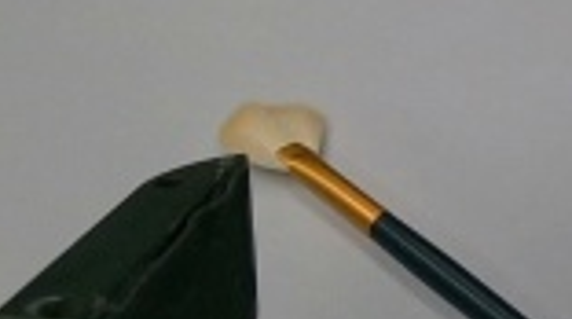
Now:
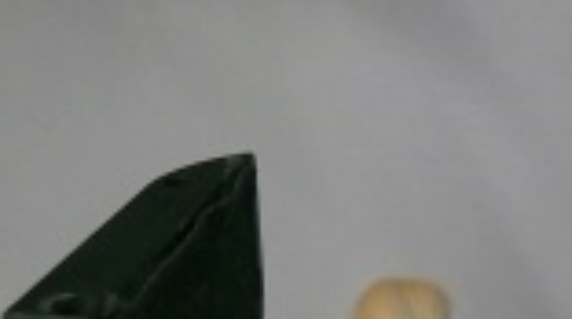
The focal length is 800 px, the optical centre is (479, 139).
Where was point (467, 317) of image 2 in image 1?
[347, 129]
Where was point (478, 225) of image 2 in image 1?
[347, 57]
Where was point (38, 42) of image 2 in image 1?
out of view
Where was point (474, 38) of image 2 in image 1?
out of view
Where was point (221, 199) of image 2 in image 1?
on the gripper
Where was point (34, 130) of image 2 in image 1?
out of view
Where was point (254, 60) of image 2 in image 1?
out of view
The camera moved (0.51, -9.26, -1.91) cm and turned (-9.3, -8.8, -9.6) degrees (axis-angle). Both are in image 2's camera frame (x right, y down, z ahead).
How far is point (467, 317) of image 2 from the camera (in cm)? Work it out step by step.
In image 1: (347, 129)
Lens distortion: small
With the camera's turn undone = (347, 129) rotated by (9.3, 8.8, 9.6) degrees = (484, -13)
Shift in y = -13 − 317 = -330 px
Pixels from centre = -13 − 139 = -152 px
Depth = (focal length × move down − pixels from centre × move ahead) ÷ shift = (800 × (-9.26) − (-152) × (-1.91)) ÷ (-330) = (-7408 − 290.32) ÷ (-330) = -7698.32 ÷ (-330) = 23.3 cm
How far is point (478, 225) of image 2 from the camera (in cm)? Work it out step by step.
In image 1: (347, 57)
Lens distortion: small
With the camera's turn undone = (347, 57) rotated by (9.3, 8.8, 9.6) degrees = (495, -87)
Shift in y = -87 − 225 = -312 px
Pixels from centre = -87 − 139 = -226 px
Depth = (focal length × move down − pixels from centre × move ahead) ÷ shift = (800 × (-9.26) − (-226) × (-1.91)) ÷ (-312) = (-7408 − 431.66) ÷ (-312) = -7839.66 ÷ (-312) = 25.1 cm
